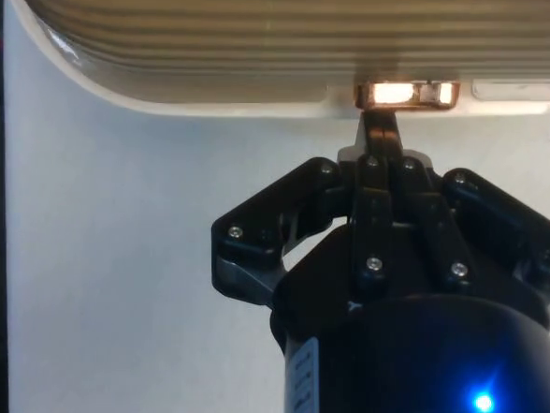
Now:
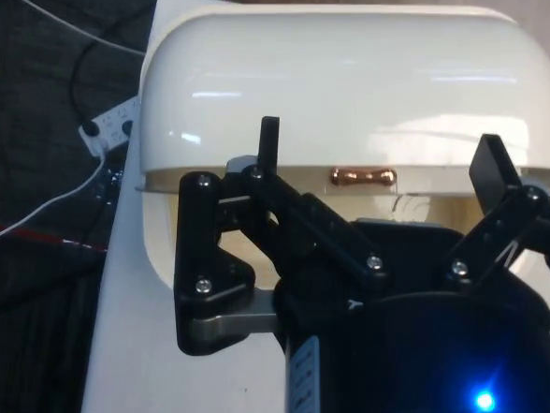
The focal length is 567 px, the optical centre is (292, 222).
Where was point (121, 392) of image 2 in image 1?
[55, 244]
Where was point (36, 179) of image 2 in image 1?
out of view
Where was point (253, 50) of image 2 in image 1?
out of view
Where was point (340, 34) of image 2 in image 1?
out of view
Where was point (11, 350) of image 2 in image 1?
out of view
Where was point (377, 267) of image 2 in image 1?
moved
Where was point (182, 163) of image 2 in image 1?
out of view
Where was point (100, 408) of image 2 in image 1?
[30, 264]
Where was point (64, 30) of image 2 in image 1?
out of view
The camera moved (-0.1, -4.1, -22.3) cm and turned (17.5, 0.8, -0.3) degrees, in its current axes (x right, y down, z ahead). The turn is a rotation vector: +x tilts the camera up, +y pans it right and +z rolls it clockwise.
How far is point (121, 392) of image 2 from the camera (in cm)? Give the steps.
Same point in image 1: (55, 244)
Lens distortion: small
Corrected for the turn = (55, 244) rotated by (-17.5, -0.8, 0.3) degrees = (30, 425)
Disparity in x = 30 - 121 = -91 px
Pixels from centre = 30 - 292 = -262 px
Depth = (focal length · move right - pixels from centre · move ahead) / disparity = (567 · (-0.1) - (-262) · (-22.3)) / (-91) = (-56.7 - 5842.6) / (-91) = -5899.3 / (-91) = 64.8 cm
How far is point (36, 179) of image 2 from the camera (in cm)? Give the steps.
Same point in image 1: out of view, so can't triangulate
Depth by eye ≈ 144.2 cm
